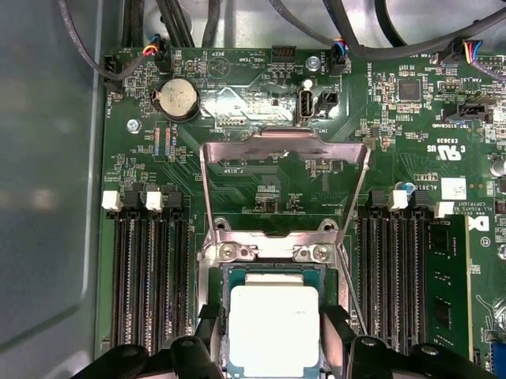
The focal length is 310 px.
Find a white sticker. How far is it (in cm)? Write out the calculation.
Pixel: (454, 187)
Edge pixels: (441, 189), (466, 189)
Apparent size = 466 - 441 = 25 px
Real size: about 1.3 cm
Distance from the camera = focal length * real size / apparent size = 310 * 1.3 / 25 = 16.1 cm
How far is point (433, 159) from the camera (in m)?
0.164
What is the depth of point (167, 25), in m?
0.180
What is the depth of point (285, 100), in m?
0.166
